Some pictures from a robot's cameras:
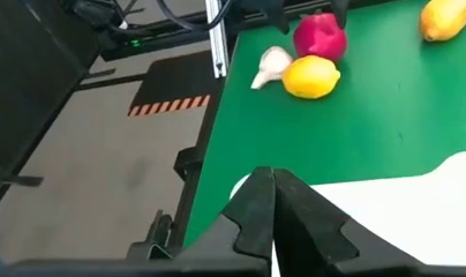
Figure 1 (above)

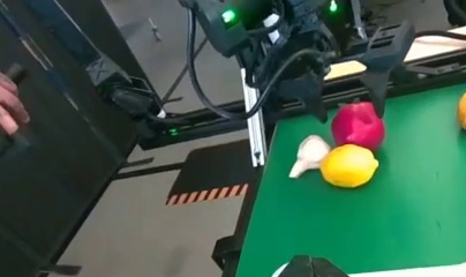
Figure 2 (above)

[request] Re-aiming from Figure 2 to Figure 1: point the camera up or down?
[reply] down
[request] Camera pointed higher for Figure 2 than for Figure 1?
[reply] yes
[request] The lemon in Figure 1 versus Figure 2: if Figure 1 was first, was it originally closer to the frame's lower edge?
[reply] no
